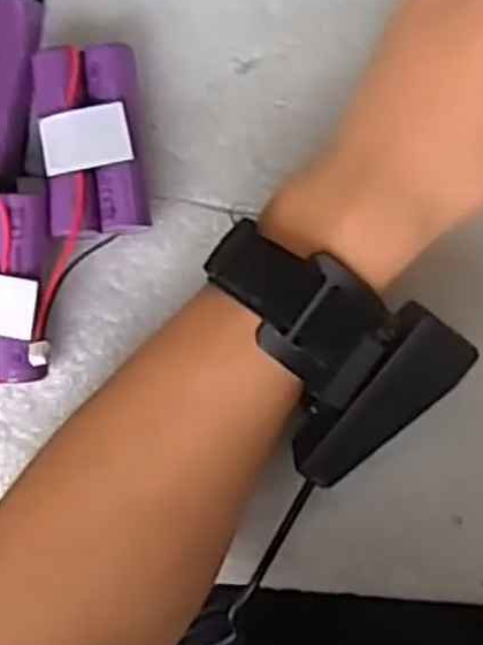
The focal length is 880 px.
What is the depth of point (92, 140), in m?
0.302
